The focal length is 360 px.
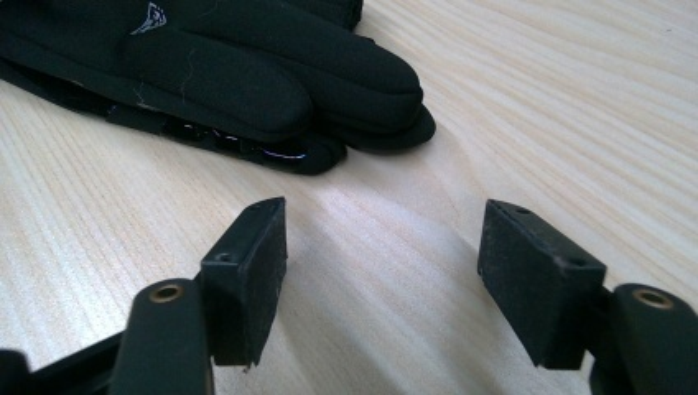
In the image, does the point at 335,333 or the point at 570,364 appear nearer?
the point at 570,364

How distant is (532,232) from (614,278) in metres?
0.058

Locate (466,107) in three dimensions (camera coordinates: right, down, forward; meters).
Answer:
(0.047, -0.035, 0.141)

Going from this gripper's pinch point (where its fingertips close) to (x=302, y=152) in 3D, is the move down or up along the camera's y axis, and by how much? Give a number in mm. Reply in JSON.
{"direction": "up", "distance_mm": 22}

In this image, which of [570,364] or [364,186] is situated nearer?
[570,364]

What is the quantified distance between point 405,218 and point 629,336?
70mm

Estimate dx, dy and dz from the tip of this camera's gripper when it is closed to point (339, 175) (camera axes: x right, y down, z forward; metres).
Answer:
(-0.012, -0.014, 0.012)

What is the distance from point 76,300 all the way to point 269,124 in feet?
0.249

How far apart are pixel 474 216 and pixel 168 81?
0.111 m

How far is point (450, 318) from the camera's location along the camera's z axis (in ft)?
0.329

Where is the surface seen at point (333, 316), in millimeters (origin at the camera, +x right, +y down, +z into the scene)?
(-4, 34, 101)

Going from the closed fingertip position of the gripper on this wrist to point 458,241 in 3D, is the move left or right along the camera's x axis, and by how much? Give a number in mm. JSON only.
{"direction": "right", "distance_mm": 26}

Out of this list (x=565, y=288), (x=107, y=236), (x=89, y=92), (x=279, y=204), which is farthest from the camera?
(x=89, y=92)

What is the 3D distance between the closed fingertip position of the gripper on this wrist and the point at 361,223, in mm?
6

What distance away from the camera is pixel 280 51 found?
0.119m

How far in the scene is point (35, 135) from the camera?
0.134 m

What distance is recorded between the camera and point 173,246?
4.38 inches

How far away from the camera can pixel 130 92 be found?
125mm

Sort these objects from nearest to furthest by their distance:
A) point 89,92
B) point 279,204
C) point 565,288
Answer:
1. point 565,288
2. point 279,204
3. point 89,92

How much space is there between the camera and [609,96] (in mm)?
144

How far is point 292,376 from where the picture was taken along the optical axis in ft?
0.305

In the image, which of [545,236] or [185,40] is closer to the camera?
[545,236]

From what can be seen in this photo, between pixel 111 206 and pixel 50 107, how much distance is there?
60 mm

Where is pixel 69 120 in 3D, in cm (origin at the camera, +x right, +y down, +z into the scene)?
(-10.8, -3.0, 13.7)

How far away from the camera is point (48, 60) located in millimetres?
130

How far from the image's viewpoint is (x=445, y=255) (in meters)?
0.110

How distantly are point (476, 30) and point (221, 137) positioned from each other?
0.125 m
